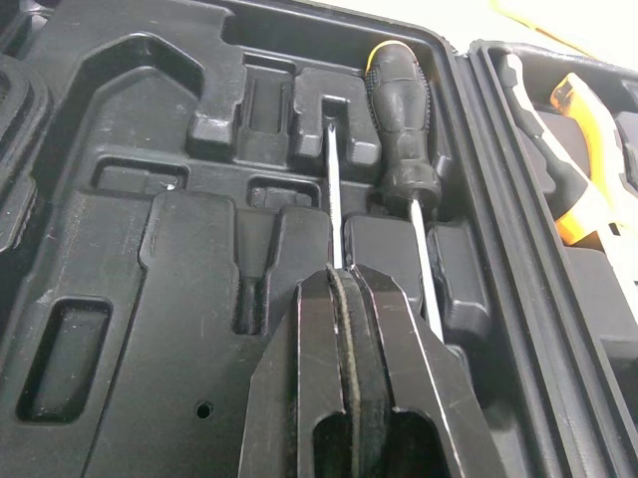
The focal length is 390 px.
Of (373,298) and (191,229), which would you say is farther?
(191,229)

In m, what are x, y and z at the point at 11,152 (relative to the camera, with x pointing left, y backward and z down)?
(0.083, -0.103, -0.023)

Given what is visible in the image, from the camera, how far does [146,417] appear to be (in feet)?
0.275

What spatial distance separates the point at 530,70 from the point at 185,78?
155mm

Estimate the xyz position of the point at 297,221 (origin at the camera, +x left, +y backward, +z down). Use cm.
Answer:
(0.7, -11.7, -0.6)

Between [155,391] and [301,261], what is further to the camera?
[301,261]

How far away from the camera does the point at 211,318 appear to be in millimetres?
97

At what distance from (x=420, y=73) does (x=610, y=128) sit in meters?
0.090

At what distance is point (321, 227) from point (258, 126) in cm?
5.5

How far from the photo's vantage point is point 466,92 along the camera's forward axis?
0.158m

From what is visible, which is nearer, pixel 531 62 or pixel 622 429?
pixel 622 429

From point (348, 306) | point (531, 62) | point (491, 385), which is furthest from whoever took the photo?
point (531, 62)

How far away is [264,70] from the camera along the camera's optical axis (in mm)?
168

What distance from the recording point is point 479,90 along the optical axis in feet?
0.522

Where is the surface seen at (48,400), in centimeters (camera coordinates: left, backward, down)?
(6.4, -9.0, 3.8)

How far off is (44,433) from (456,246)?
0.117m

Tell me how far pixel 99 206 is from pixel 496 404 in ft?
0.402

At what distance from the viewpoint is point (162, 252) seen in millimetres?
103

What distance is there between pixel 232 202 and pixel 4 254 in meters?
0.057

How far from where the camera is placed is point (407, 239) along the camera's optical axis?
121 mm

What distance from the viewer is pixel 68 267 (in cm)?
10.2

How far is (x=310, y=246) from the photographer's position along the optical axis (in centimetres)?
11.3

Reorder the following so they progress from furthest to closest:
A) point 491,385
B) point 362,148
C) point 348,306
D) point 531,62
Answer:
point 531,62 > point 362,148 > point 491,385 > point 348,306
